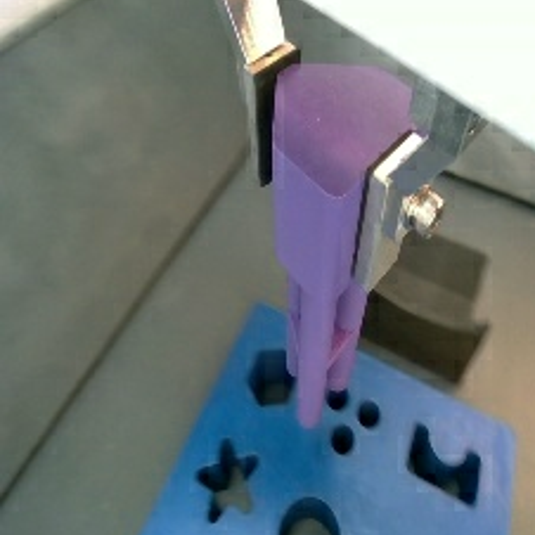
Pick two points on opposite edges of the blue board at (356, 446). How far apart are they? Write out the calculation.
Actual size: about 24.3 cm
Edge pixels: (188, 446), (512, 446)
Size in the image = 512 - 188 = 324 px
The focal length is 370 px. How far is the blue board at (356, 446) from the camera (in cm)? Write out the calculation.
Depth = focal length * actual size / size in the image = 370 * 24.3 / 324 = 27.8 cm
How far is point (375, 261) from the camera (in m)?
0.15
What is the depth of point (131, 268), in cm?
39.4
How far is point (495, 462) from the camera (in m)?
0.27
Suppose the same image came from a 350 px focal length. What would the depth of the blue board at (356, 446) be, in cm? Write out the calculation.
Depth = focal length * actual size / size in the image = 350 * 24.3 / 324 = 26.2 cm
